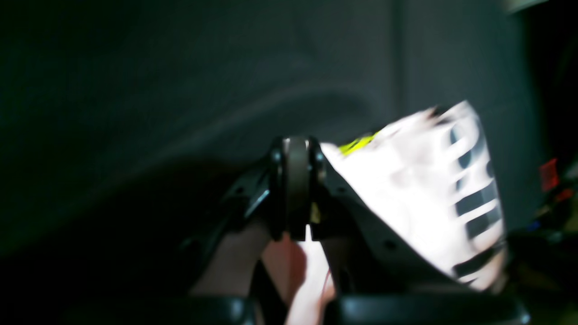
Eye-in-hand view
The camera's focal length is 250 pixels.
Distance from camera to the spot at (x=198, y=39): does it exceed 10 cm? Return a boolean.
true

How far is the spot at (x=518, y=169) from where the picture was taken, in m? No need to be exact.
~0.40 m

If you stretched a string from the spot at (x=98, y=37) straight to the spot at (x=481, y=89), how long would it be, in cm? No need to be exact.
~42 cm

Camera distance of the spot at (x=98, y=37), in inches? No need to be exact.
~5 in

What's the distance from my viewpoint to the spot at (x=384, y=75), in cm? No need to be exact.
~23 cm

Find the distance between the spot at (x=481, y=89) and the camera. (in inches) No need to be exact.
~13 in

